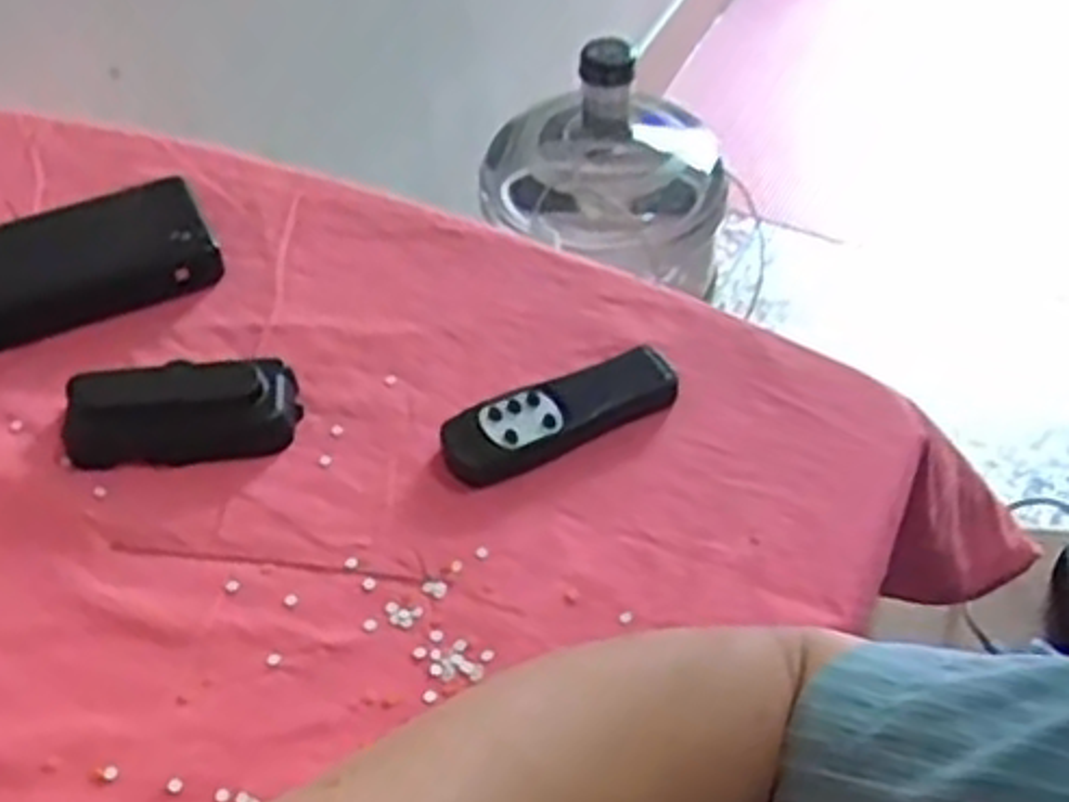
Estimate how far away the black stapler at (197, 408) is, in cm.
58.5
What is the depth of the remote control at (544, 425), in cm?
58.1
